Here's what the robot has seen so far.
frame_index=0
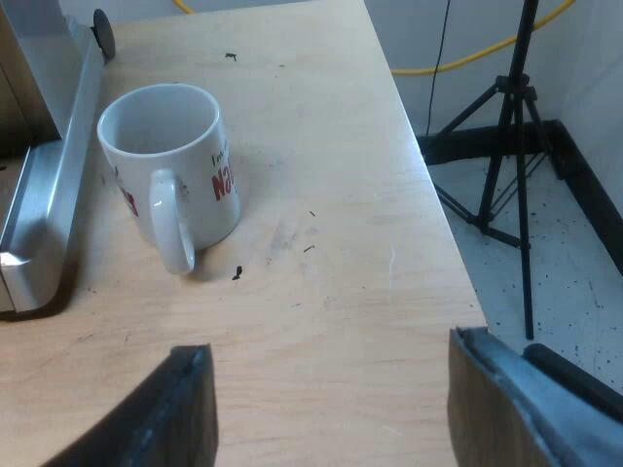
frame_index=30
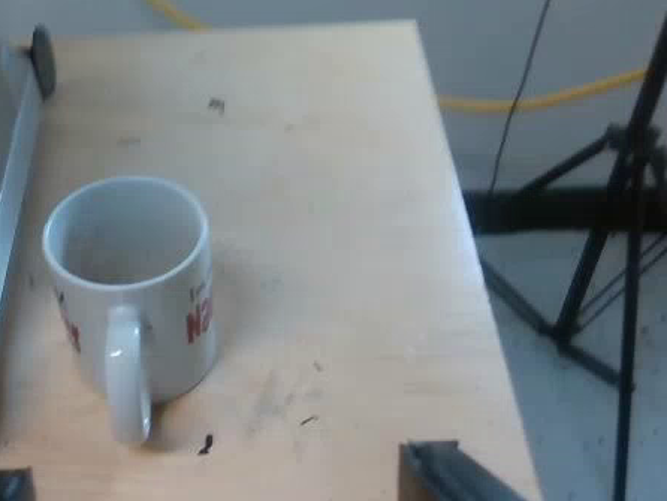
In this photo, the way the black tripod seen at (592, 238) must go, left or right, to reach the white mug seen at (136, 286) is left.
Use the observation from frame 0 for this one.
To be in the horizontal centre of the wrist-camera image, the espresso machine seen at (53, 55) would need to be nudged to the right.
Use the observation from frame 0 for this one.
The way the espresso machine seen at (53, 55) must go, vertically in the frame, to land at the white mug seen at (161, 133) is down.
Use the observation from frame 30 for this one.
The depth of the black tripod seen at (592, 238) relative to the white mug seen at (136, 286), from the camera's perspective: farther.
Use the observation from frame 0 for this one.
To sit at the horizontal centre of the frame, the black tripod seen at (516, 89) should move left.
